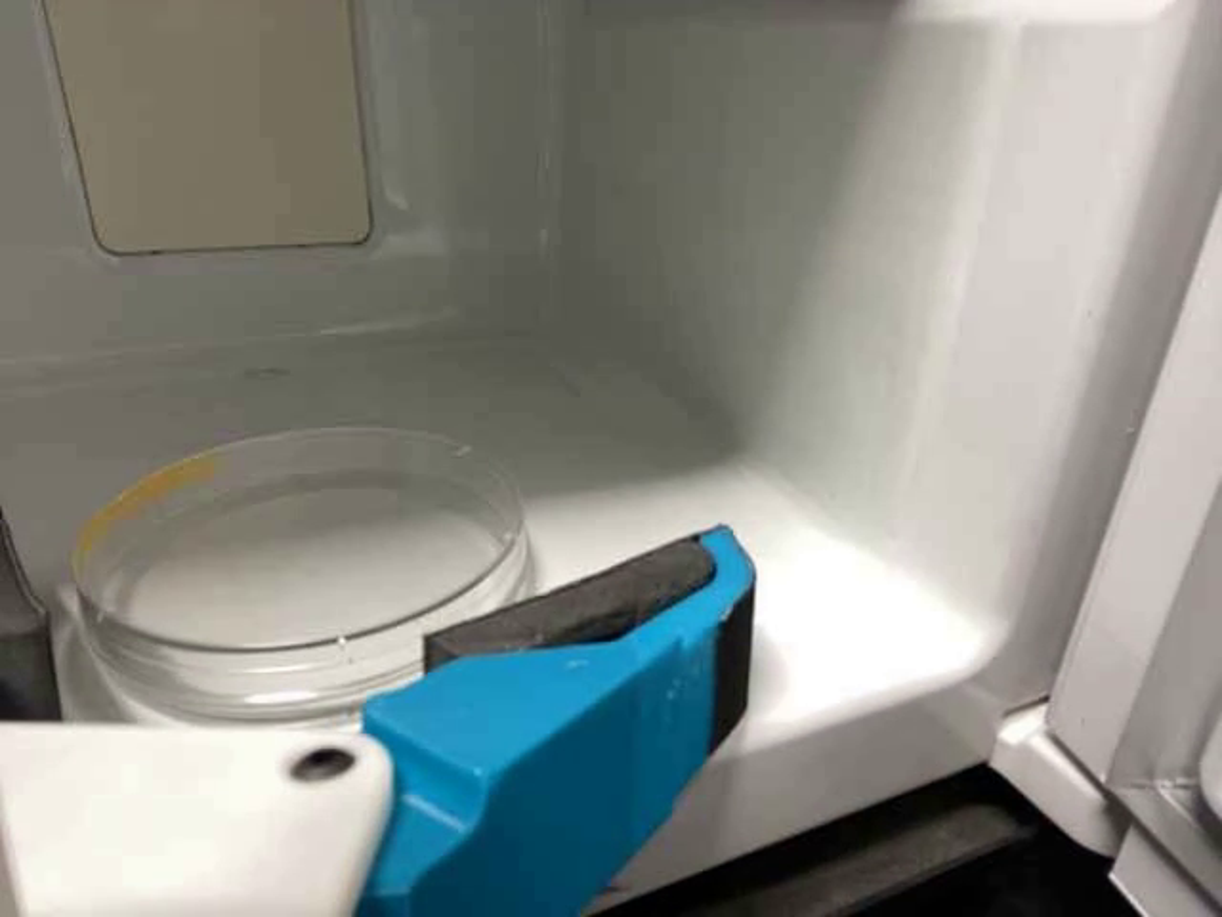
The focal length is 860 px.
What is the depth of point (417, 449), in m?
0.243
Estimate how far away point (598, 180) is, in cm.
35.7
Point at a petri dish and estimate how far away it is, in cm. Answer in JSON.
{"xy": [270, 577], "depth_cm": 20.8}
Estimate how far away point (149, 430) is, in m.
0.295
